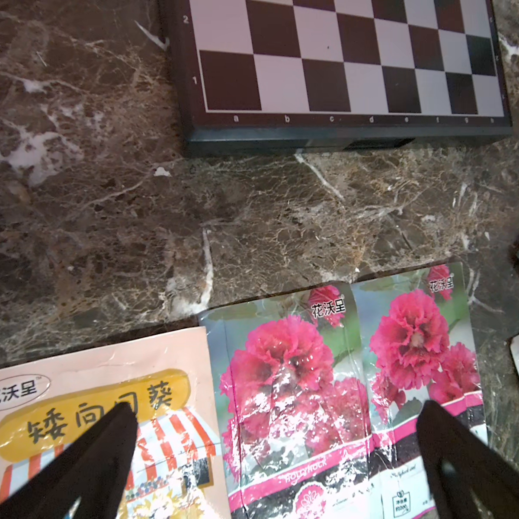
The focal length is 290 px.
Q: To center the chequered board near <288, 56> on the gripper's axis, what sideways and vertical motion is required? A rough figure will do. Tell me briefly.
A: 9 mm right and 107 mm up should do it.
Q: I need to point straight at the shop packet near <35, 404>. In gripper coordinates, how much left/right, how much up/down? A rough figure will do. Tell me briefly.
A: Move 119 mm left and 41 mm down.
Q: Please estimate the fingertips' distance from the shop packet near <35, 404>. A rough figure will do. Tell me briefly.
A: 131 mm.
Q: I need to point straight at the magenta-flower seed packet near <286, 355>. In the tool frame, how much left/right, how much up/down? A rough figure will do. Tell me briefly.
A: Move 8 mm right and 56 mm down.
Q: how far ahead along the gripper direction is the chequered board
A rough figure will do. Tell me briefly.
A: 147 mm from the fingertips.
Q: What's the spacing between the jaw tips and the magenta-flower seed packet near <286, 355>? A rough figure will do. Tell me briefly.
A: roughly 98 mm
